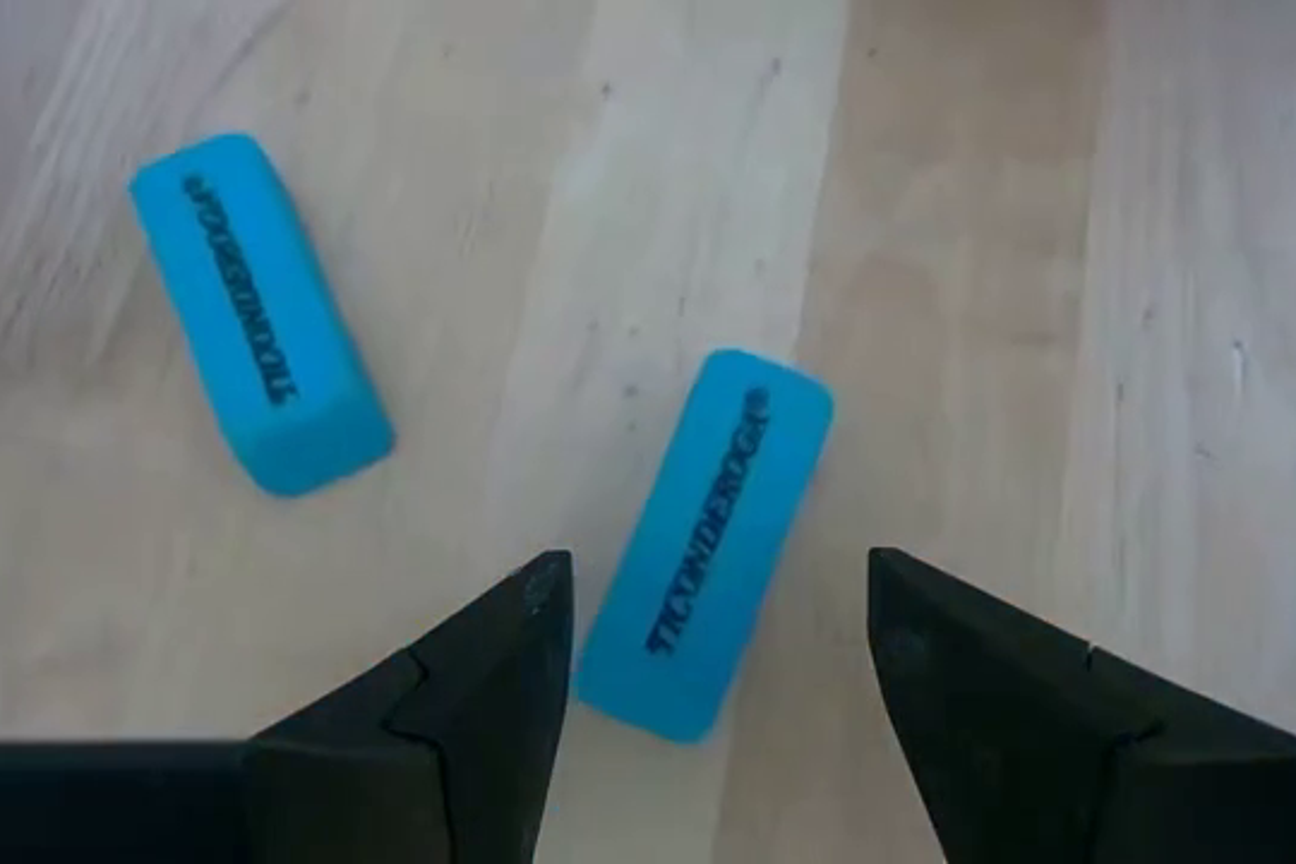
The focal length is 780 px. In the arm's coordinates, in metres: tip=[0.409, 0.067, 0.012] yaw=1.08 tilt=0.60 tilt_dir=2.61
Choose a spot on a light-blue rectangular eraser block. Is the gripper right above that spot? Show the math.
Light-blue rectangular eraser block: pixel (670, 634)
Where the gripper would land: (714, 576)
Offset right in the picture ≈ -0.006 m
Offset up in the picture ≈ -0.009 m
Picture right, in the arm's axes = (cos(yaw), sin(yaw)) = (cos(1.08), sin(1.08)) = (0.471, 0.882)
Picture up, in the arm's axes = (-sin(yaw), cos(yaw)) = (-0.882, 0.471)
Move = offset right · picture right + offset up · picture up = -0.006 · (0.471, 0.882) + (-0.009) · (-0.882, 0.471) = (0.005, -0.010) m
Goal = tip + move = (0.409, 0.067) + (0.005, -0.010) = (0.414, 0.057) m
Distance to move = √(0.005² + (-0.010)²) = 0.011 m
Lined up (within 0.02 m)? 0.011 < 0.02, so yes
